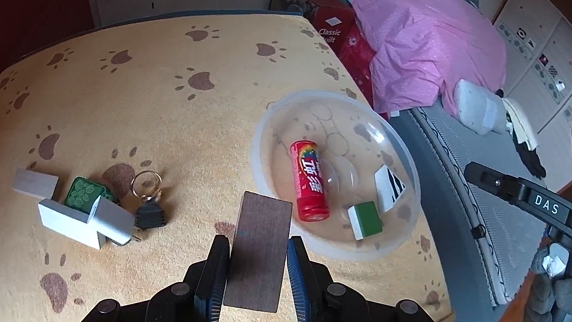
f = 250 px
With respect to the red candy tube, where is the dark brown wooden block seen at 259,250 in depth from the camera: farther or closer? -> Closer
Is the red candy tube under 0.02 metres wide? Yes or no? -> No
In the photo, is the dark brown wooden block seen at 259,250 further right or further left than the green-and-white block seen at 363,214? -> Left
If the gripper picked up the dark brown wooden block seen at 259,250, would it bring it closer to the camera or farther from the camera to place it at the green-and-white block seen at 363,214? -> Farther
